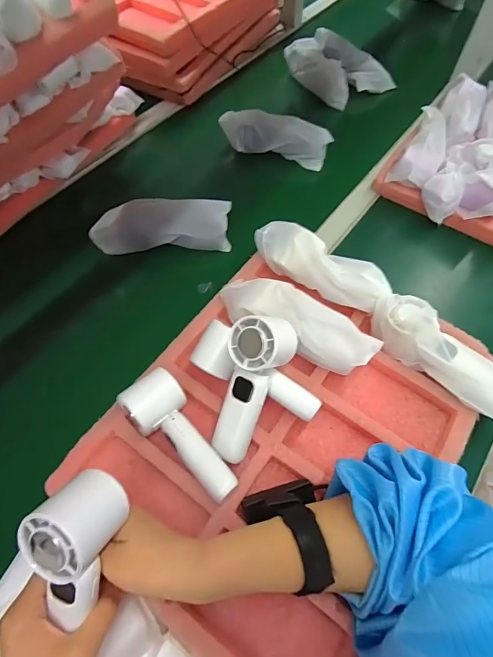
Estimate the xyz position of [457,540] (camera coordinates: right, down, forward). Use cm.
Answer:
(15.3, 15.3, 27.6)

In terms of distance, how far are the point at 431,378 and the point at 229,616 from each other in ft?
1.04

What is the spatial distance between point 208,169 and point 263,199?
123mm

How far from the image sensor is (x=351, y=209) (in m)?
0.62

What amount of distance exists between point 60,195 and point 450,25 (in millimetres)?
1140

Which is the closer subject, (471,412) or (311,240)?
(471,412)

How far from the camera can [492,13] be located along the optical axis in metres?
0.70

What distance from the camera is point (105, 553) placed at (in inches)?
11.82

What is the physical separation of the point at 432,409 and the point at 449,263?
26.8cm

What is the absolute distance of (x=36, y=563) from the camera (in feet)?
0.84

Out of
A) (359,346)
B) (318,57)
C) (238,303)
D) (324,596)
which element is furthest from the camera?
(318,57)

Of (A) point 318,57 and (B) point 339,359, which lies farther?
(A) point 318,57

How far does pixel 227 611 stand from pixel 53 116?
670mm

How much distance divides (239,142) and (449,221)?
384 mm

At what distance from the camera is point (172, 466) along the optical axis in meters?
0.40

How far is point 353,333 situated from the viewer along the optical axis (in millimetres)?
415

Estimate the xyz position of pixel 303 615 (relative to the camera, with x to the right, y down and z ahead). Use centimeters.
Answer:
(5.2, 26.4, 35.1)

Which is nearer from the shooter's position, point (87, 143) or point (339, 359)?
point (339, 359)

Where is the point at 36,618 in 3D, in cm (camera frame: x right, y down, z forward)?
(-15.6, 21.6, 28.3)

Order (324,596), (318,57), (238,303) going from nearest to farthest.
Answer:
(324,596), (238,303), (318,57)

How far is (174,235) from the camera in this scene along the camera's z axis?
557mm

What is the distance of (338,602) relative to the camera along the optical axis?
0.34 metres

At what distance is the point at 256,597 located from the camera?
35.4cm
